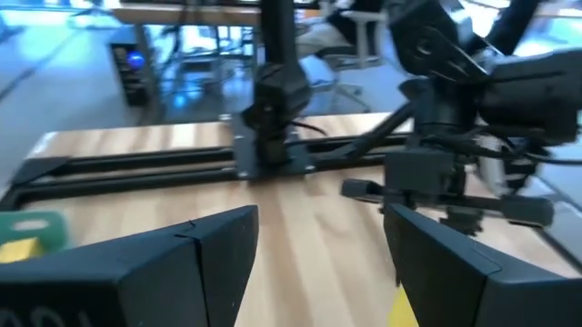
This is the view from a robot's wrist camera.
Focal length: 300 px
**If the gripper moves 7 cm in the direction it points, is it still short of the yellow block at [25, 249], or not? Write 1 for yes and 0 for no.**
1

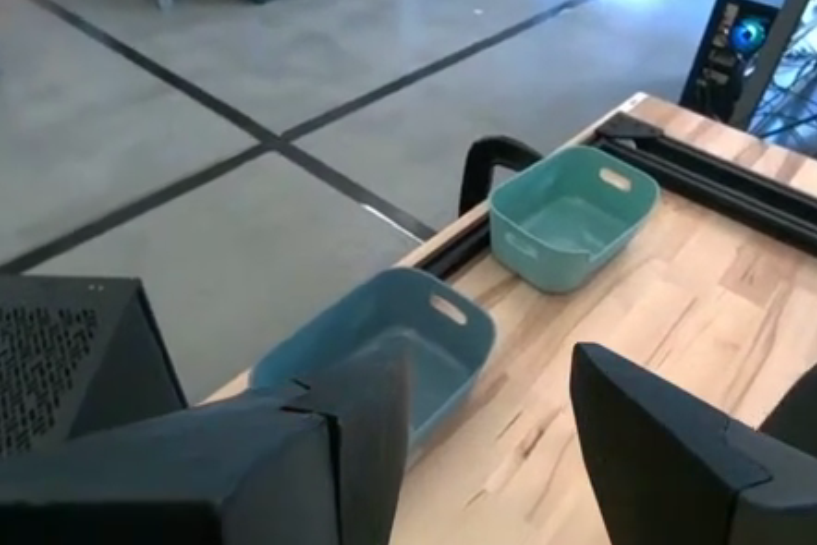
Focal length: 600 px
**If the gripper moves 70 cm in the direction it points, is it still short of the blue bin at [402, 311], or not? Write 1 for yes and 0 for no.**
0

